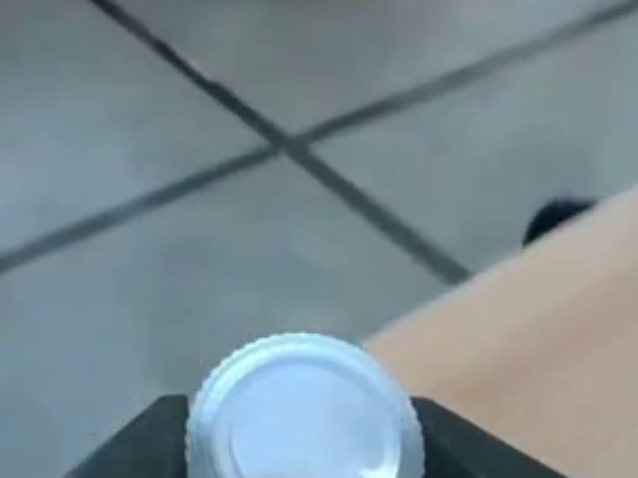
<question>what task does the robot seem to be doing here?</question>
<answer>moving a capped container</answer>
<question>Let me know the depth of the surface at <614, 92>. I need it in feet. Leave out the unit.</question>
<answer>8.5</answer>
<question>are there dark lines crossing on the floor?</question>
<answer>yes, there are</answer>
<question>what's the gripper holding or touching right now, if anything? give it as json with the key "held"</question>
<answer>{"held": "something with a round white ridged cap"}</answer>
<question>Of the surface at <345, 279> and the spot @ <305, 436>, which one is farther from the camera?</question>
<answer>surface at <345, 279></answer>
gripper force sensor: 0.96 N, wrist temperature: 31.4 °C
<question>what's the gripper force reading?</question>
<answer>0.96 N</answer>
